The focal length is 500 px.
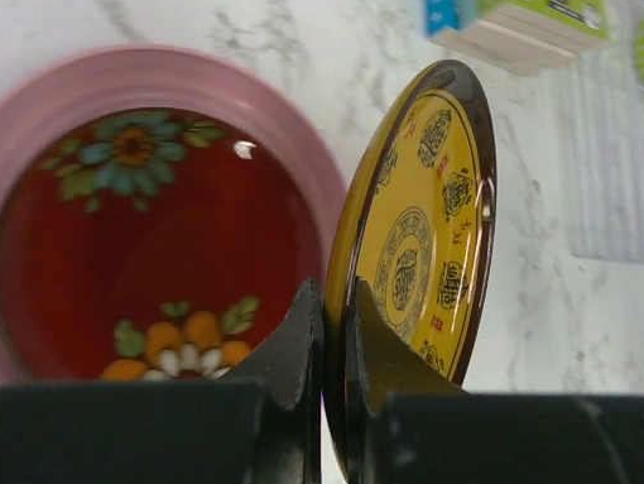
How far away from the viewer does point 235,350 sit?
0.866 ft

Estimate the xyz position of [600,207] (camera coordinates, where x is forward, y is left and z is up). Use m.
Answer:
(0.499, -0.290, 0.035)

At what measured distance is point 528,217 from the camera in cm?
43.2

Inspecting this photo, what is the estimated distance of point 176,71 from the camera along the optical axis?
25.7cm

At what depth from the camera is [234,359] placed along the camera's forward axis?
26.3 cm

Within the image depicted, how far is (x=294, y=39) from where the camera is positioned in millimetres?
323

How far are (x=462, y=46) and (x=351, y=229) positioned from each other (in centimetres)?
34.0

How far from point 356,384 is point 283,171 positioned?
21.6 cm

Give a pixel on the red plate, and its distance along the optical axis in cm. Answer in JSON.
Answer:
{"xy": [147, 255], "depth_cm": 24.8}

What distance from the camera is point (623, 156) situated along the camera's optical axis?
21.21 inches

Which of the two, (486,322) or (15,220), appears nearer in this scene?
(15,220)

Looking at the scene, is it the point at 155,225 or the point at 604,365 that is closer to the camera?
the point at 155,225

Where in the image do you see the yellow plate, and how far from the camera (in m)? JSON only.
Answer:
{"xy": [417, 230], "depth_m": 0.196}

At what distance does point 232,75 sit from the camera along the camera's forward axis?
269mm

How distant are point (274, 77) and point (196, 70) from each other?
2.49 inches

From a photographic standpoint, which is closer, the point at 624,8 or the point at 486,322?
the point at 486,322

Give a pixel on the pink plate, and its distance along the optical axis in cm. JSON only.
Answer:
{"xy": [52, 96], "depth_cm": 22.3}

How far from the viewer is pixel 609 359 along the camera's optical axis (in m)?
0.476

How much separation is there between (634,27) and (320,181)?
545 millimetres

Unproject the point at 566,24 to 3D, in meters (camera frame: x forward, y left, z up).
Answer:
(0.373, -0.191, 0.170)
